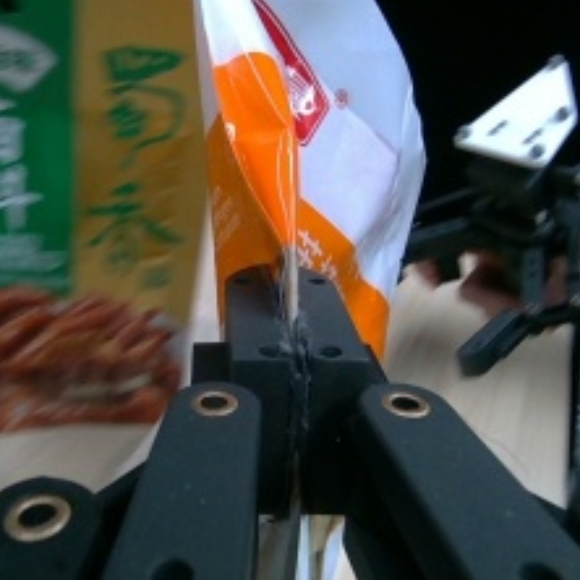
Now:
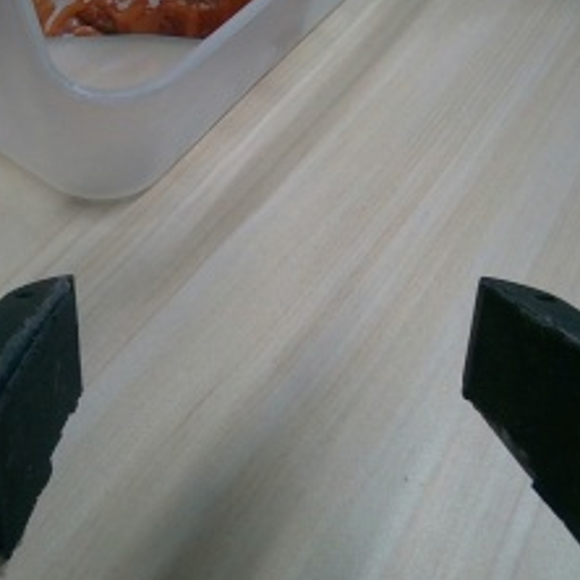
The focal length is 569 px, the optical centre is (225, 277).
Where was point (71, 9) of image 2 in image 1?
[26, 417]
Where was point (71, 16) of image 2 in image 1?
[28, 420]
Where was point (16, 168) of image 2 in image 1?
out of view
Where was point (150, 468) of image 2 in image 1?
out of view
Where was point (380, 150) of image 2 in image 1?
hidden
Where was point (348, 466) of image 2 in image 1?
out of view
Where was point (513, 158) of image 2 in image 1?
hidden
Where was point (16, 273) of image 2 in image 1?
out of view
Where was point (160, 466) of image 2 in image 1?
out of view
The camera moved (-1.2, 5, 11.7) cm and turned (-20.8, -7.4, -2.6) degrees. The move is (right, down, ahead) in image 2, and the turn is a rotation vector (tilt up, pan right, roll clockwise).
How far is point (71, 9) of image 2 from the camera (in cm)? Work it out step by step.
In image 1: (26, 417)
Lens distortion: small
With the camera's turn undone = (26, 417) rotated by (20.8, 7.4, 2.6) degrees = (108, 199)
Disparity in y = 199 - 9 = 190 px
Pixels from centre = 199 - 277 = -78 px
Depth = (focal length * move down - pixels from centre * move ahead) / disparity = (569 * 5 - (-78) * 11.7) / 190 = (2845 - (-912.6)) / 190 = 3757.6 / 190 = 19.8 cm
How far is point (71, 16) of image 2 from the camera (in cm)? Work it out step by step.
In image 1: (28, 420)
Lens distortion: small
With the camera's turn undone = (28, 420) rotated by (20.8, 7.4, 2.6) degrees = (110, 202)
Disparity in y = 202 - 16 = 186 px
Pixels from centre = 202 - 277 = -75 px
Depth = (focal length * move down - pixels from centre * move ahead) / disparity = (569 * 5 - (-75) * 11.7) / 186 = (2845 - (-877.5)) / 186 = 3722.5 / 186 = 20.0 cm
